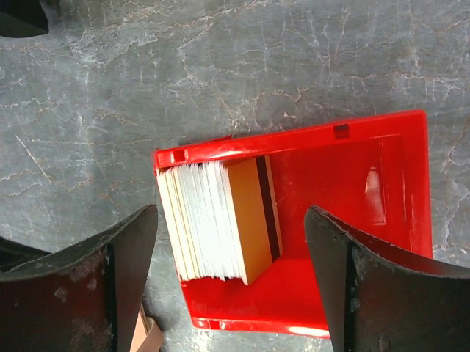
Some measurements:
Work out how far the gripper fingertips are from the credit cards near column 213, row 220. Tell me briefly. Something like 5 centimetres.
